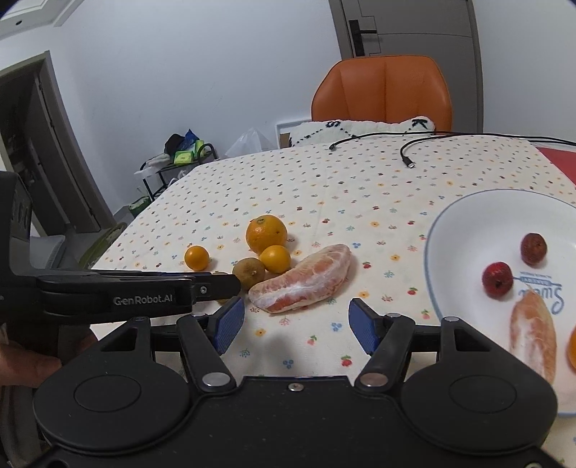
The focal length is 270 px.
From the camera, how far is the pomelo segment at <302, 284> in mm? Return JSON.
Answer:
{"result_mm": 192}
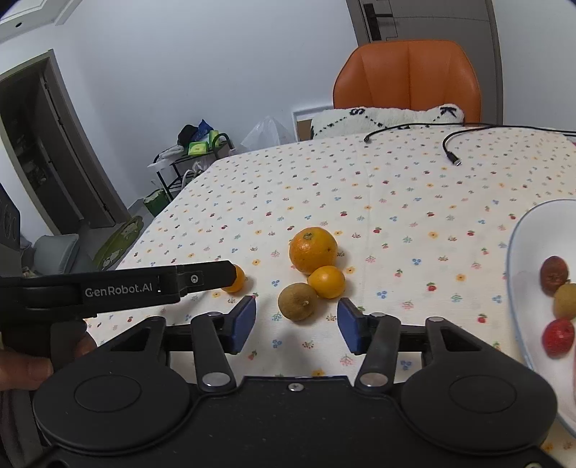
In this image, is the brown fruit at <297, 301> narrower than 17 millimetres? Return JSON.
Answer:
{"result": false}
